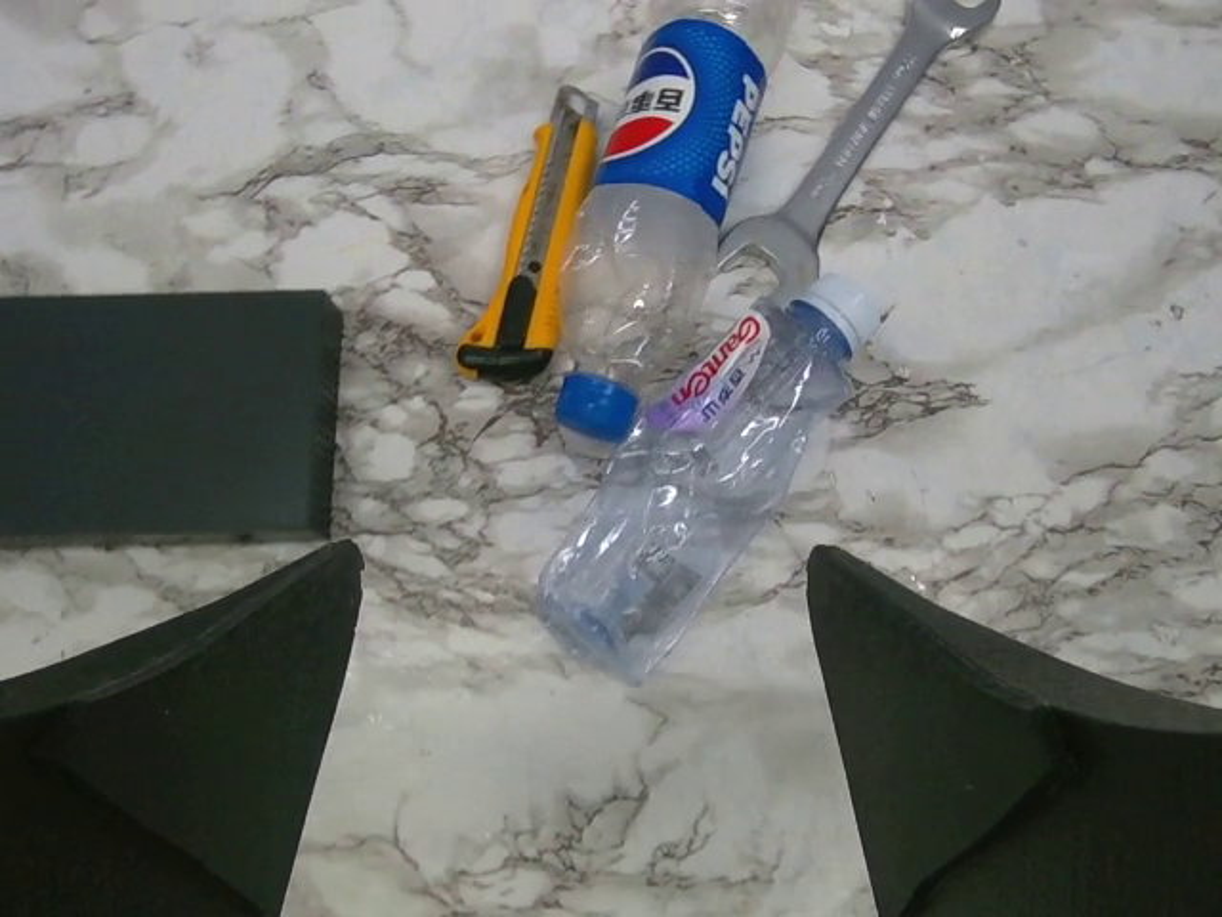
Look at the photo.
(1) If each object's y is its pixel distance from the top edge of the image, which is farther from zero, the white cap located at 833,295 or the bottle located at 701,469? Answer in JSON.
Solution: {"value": "the bottle"}
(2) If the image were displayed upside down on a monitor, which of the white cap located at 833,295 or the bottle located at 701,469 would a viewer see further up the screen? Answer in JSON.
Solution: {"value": "the bottle"}
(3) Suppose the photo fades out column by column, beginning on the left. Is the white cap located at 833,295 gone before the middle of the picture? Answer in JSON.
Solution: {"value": "no"}
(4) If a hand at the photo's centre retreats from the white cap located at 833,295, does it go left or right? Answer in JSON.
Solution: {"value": "left"}
